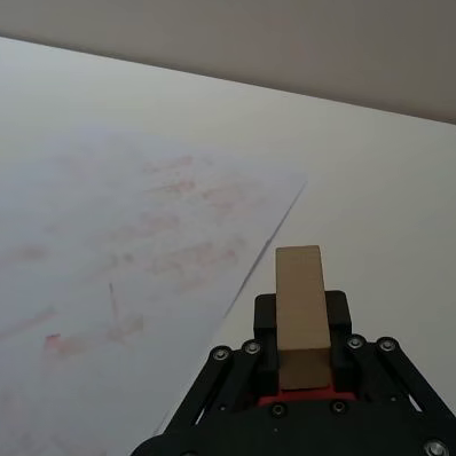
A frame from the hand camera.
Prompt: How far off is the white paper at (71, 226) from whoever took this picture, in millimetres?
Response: ~295 mm

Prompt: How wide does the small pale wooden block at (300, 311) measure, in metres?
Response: ~0.018 m

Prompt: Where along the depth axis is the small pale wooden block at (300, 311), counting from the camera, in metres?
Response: ~0.159 m

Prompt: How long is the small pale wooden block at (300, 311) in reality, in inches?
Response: ~2.1 in

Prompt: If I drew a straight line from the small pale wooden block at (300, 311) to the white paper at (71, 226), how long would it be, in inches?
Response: ~7.9 in

